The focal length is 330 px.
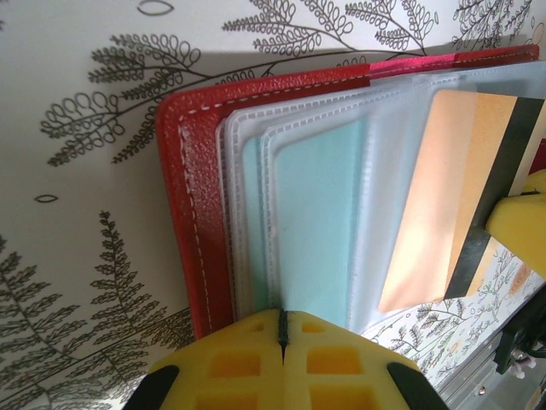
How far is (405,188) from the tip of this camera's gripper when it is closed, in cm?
5.8

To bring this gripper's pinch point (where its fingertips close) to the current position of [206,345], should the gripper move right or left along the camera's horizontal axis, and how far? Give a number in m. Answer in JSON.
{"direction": "left", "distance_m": 0.017}

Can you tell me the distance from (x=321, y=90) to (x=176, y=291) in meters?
0.061

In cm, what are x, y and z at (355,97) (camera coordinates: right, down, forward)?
(1.9, -2.6, 8.0)

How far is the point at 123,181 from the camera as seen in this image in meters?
0.066

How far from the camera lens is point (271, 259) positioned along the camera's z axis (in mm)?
83

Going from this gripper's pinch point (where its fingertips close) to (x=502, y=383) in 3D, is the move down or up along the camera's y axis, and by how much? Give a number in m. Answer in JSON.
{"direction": "down", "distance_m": 0.174}

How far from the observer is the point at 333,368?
0.231 ft

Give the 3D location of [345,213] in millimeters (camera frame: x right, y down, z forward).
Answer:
(19, 2, 93)

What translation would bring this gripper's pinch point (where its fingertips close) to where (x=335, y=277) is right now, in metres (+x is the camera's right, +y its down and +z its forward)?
(0.017, -0.012, 0.009)

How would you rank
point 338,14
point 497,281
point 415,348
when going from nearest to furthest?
point 338,14
point 415,348
point 497,281

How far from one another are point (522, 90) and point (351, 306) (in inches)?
3.95

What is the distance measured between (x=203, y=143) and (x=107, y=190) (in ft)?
0.070

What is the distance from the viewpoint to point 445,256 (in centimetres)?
13.5

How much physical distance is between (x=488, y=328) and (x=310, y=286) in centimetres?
25.8

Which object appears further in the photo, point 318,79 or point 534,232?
point 534,232

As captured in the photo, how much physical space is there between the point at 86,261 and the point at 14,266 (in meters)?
0.012

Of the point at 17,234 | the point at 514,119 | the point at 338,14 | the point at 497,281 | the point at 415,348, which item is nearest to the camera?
the point at 17,234

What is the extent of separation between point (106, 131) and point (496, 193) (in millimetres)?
135

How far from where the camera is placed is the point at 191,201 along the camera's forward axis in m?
0.068

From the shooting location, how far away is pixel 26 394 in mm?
71

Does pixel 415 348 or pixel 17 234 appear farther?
pixel 415 348

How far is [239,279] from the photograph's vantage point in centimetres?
8.1

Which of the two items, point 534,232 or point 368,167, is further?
point 534,232

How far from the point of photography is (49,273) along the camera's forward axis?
0.212 feet

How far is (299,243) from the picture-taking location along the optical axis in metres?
0.086

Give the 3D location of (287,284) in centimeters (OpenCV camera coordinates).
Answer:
(0.3, 2.1, 8.9)
